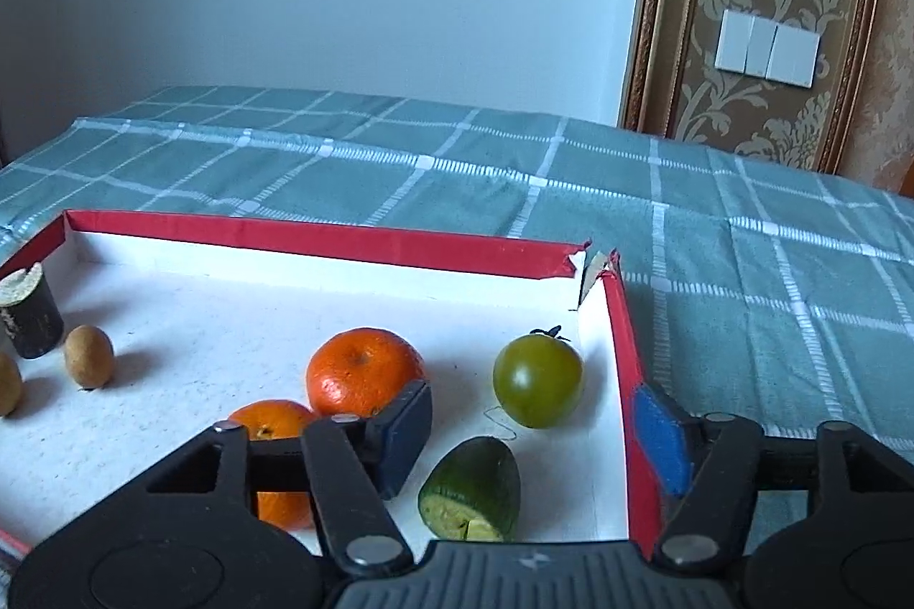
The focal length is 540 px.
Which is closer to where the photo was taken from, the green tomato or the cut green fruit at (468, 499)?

cut green fruit

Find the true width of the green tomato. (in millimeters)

34

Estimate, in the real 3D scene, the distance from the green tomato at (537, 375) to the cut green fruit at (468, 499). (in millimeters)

58

